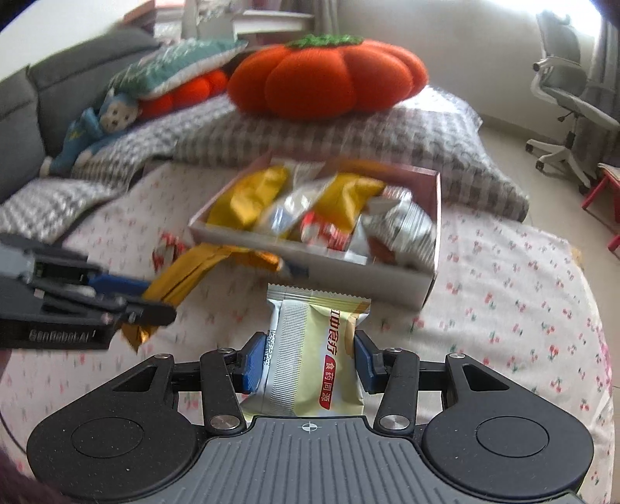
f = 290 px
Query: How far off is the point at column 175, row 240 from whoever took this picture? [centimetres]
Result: about 29.0 centimeters
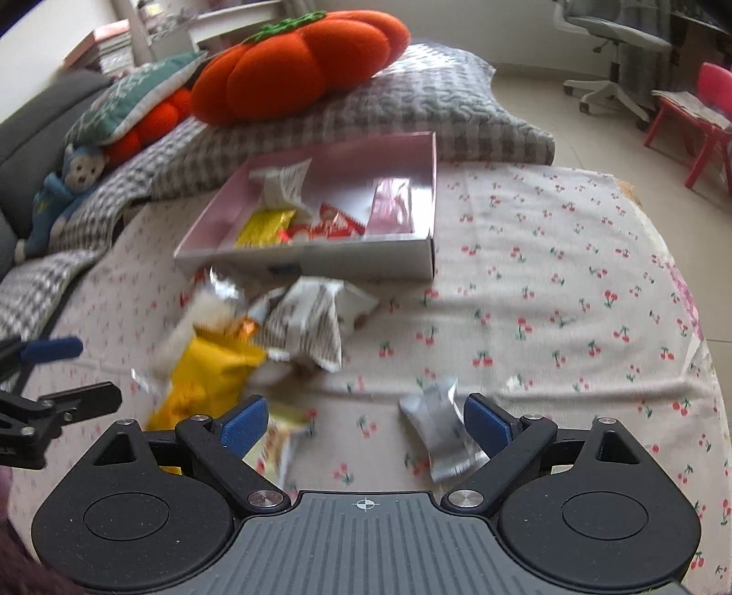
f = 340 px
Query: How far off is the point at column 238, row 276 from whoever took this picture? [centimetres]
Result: about 28.4 centimeters
